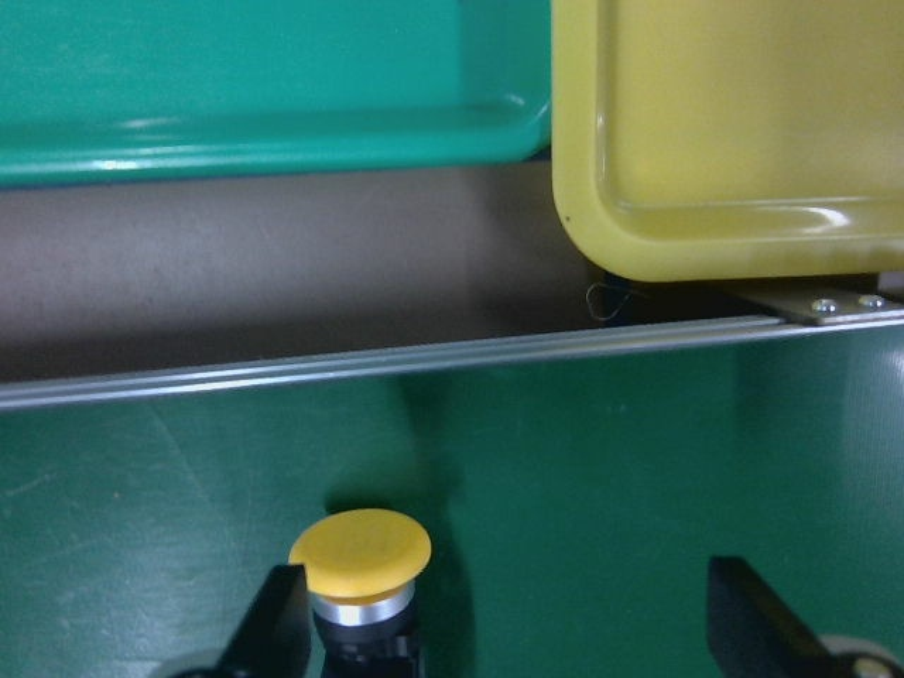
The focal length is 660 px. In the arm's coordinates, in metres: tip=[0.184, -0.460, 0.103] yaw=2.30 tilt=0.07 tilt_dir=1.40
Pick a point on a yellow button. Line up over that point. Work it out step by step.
Yellow button: at (360, 554)
Going straight down, the gripper lands at: (488, 506)
Offset right in the picture ≈ -0.038 m
Offset up in the picture ≈ -0.010 m
Picture right, in the arm's axes = (cos(yaw), sin(yaw)) = (cos(2.30), sin(2.30)) = (-0.666, 0.746)
Picture up, in the arm's axes = (-sin(yaw), cos(yaw)) = (-0.746, -0.666)
Move = offset right * picture right + offset up * picture up = -0.038 * (-0.666, 0.746) + (-0.010) * (-0.746, -0.666) = (0.033, -0.022) m
Goal = tip + move = (0.184, -0.460) + (0.033, -0.022) = (0.217, -0.482) m
Length of the move = sqrt(0.033^2 + (-0.022)^2) = 0.040 m
Lined up already (within 0.02 m)? 0.040 >= 0.02, so no
